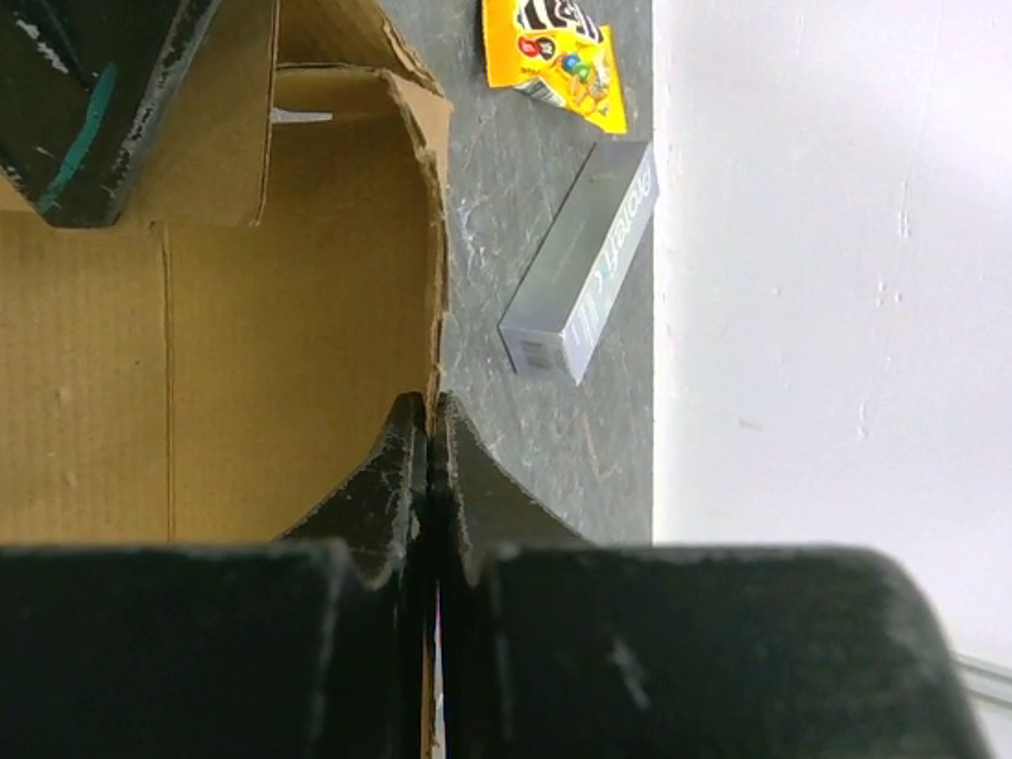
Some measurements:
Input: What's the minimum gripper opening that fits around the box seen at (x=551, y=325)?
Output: about 52 mm
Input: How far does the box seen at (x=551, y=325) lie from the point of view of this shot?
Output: about 379 mm
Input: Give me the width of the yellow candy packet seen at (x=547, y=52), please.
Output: about 47 mm
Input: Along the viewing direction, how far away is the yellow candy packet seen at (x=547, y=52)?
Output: about 334 mm
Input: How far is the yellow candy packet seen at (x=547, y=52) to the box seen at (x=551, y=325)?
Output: about 135 mm
